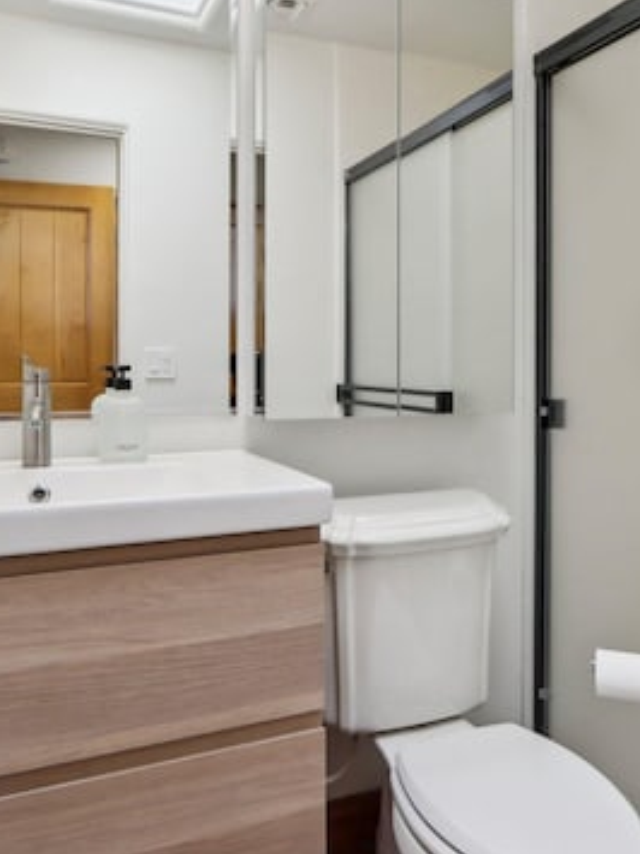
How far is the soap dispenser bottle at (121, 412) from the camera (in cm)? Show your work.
Edge pixels: (115, 363), (120, 461)
Physical span: about 18.0 cm
Span in the image = sqrt((120 - 115)^2 + (461 - 363)^2) = 98 px
Focal length: about 730 px
Depth = focal length * physical span / span in the image = 730 * 18.0 / 98 = 134.1 cm
